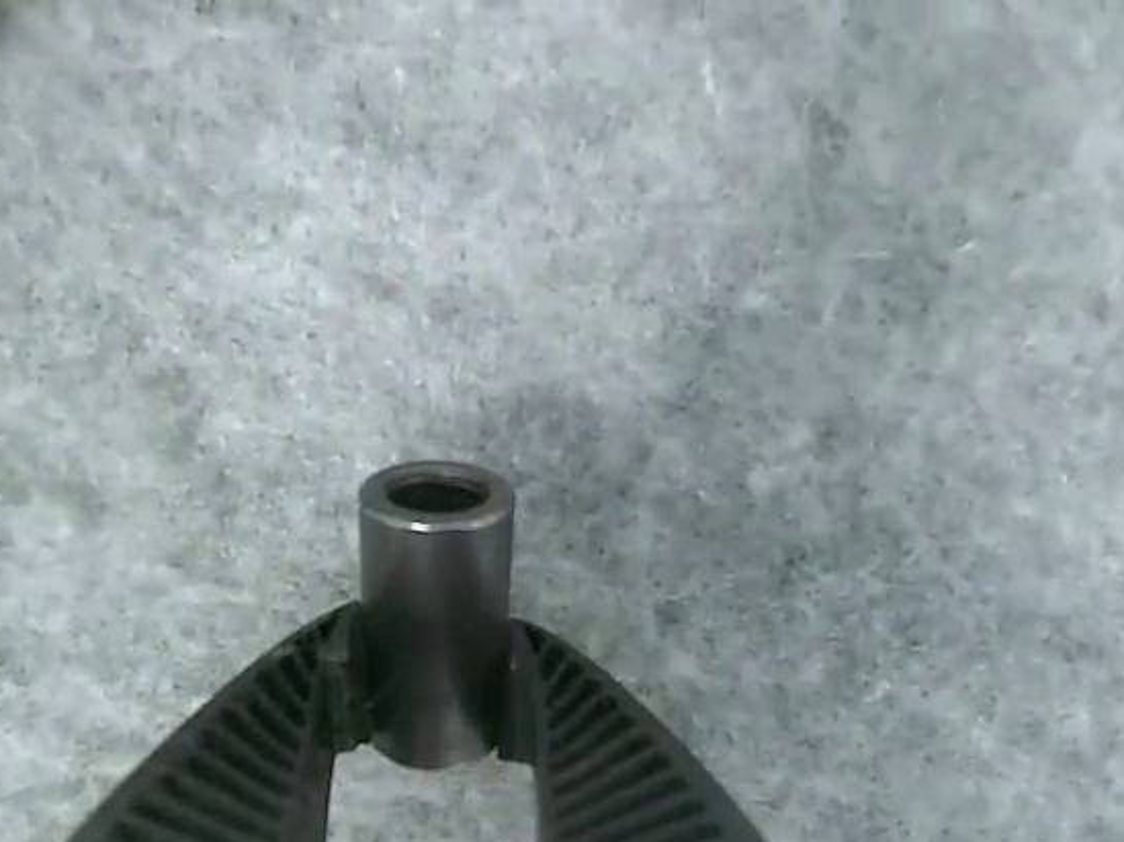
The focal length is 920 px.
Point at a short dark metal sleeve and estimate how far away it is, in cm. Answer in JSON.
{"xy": [433, 517], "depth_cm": 11.1}
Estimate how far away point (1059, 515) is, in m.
0.15
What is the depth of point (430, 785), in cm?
14.1
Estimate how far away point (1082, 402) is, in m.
0.15
